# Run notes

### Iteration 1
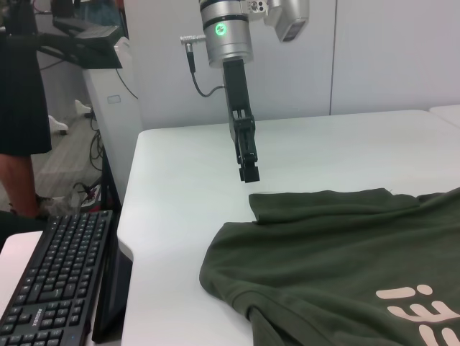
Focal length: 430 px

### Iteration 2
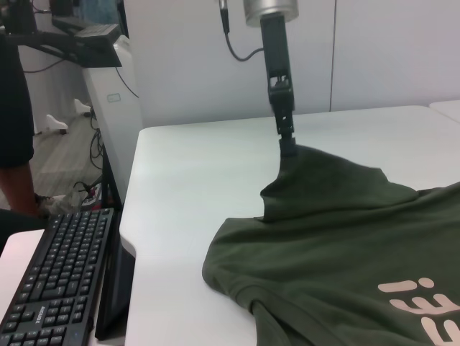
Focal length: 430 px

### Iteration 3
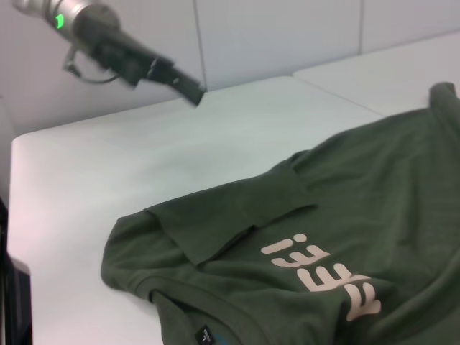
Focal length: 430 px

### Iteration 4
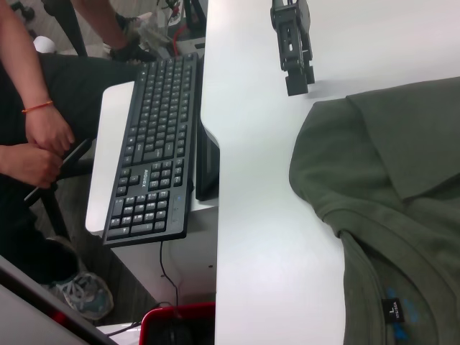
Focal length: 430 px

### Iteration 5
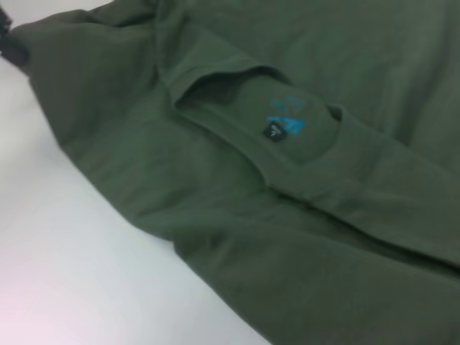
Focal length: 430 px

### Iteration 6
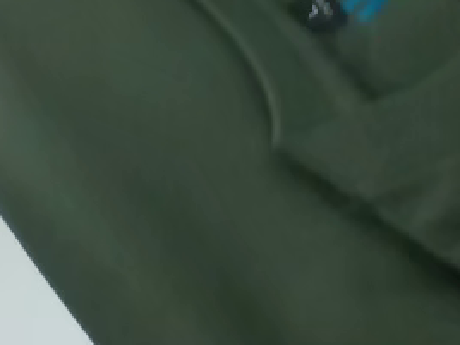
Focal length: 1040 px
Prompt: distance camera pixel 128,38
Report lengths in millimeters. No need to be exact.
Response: About 329 mm.

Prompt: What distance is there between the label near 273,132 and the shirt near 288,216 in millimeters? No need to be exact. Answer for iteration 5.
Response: Just about 78 mm.

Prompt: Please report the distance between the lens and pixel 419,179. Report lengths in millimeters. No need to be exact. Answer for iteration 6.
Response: That's 286 mm.

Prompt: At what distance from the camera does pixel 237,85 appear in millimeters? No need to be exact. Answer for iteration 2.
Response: That's 867 mm.

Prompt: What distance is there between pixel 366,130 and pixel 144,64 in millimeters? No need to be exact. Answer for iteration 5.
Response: They're about 223 mm apart.

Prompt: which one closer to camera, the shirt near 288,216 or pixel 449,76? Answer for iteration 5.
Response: The shirt near 288,216 is closest.

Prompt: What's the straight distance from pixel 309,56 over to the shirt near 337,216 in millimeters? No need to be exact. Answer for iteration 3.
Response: 607 mm

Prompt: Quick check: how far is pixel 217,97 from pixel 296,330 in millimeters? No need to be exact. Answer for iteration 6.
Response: About 80 mm, straight-line.

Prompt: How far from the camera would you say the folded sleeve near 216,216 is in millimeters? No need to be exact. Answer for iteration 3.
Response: It's roughly 519 mm from the lens.

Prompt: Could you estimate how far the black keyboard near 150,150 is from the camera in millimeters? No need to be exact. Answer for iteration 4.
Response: It's roughly 743 mm from the lens.

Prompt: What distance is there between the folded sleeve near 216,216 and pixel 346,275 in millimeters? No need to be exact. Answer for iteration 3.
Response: Around 171 mm.

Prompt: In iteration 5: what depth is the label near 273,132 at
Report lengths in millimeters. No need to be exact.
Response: Roughly 340 mm.

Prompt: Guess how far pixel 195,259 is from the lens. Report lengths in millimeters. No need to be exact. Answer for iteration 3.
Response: Maybe 447 mm.

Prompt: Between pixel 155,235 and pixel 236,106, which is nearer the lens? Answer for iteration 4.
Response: That's pixel 236,106.

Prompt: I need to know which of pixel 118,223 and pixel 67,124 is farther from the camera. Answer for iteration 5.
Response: I think pixel 67,124.

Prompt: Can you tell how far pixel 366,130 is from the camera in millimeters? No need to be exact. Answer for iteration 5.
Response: Roughly 319 mm from the viewpoint.

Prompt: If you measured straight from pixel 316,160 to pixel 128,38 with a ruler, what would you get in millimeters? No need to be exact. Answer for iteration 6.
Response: About 75 mm.

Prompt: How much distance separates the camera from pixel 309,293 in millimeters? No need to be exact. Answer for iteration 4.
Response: Around 340 mm.

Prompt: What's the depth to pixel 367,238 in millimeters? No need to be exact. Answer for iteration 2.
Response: Maybe 478 mm.

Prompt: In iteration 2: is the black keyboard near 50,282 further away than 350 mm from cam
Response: Yes.

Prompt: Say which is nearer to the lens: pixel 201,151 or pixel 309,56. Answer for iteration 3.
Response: Should be pixel 201,151.

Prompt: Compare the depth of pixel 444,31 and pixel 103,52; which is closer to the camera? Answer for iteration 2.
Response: Pixel 444,31 is in front.

